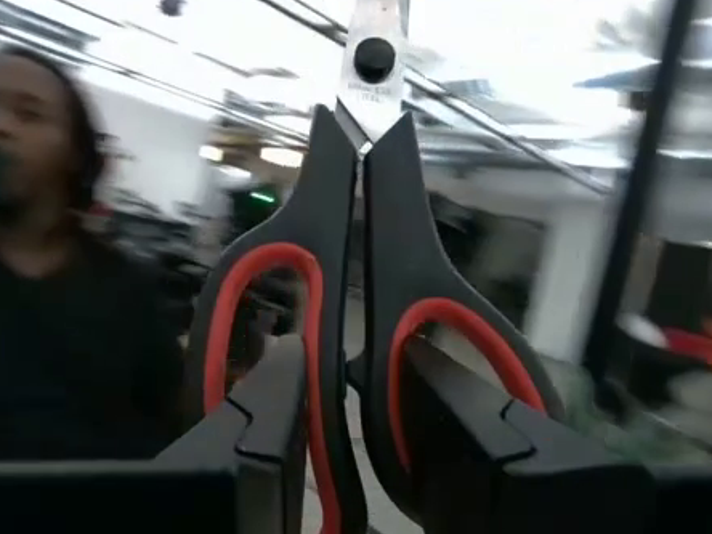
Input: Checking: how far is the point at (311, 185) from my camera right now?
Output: 0.10 meters
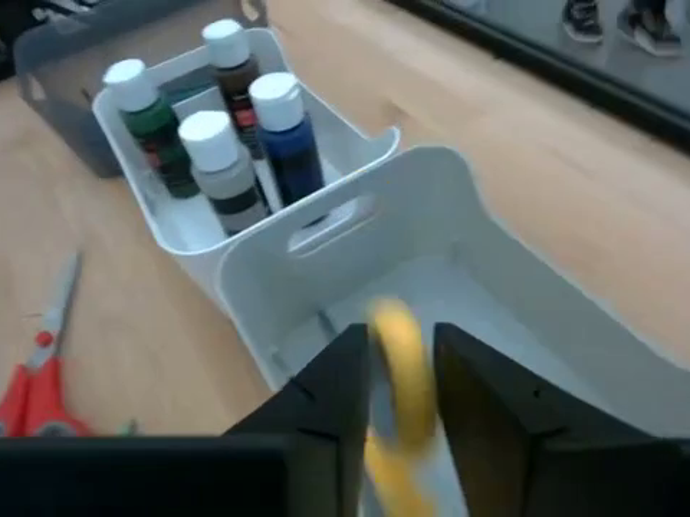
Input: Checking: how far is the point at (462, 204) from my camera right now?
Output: 0.25 meters
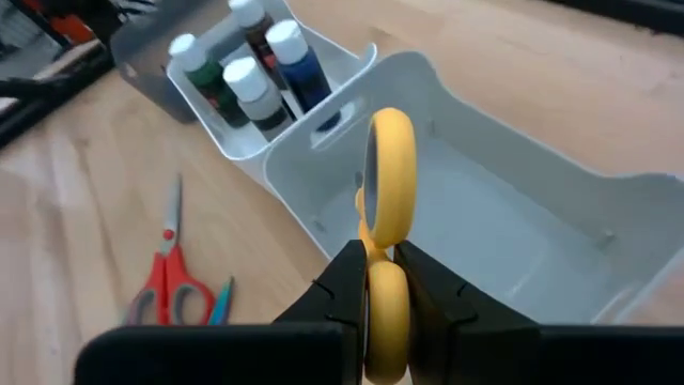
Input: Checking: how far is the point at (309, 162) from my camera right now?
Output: 0.25 meters
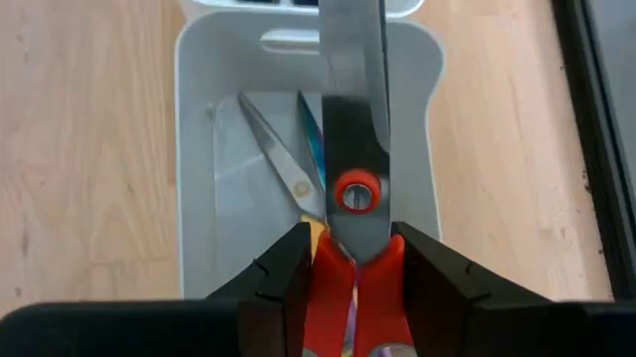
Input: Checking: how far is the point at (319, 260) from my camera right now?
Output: 0.08 meters
